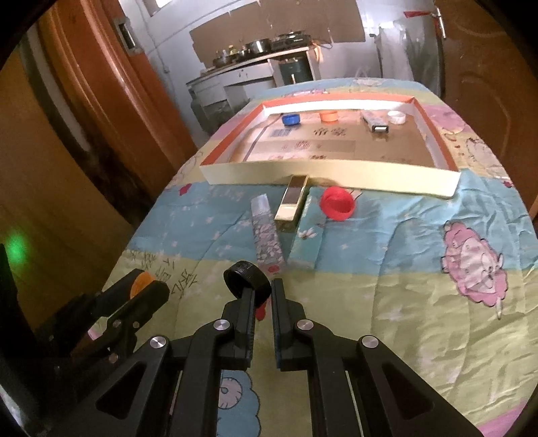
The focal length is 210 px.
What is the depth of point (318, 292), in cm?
14.0
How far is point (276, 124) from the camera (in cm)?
32.9
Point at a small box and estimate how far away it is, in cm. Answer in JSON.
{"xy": [375, 124], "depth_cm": 22.2}
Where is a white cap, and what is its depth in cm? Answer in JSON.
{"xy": [397, 117], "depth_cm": 23.2}
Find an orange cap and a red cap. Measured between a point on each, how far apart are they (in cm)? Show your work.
Orange cap: pixel (141, 281), depth ≈ 14.1 cm
Red cap: pixel (337, 203), depth ≈ 17.0 cm
Gap across the image ≈ 17.3 cm
Depth gap = 17.0 - 14.1 = 2.9 cm
Straight-line distance = √(gap across the image² + depth gap²) = √(17.3² + 2.9²) = 17.5 cm
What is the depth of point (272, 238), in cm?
16.2
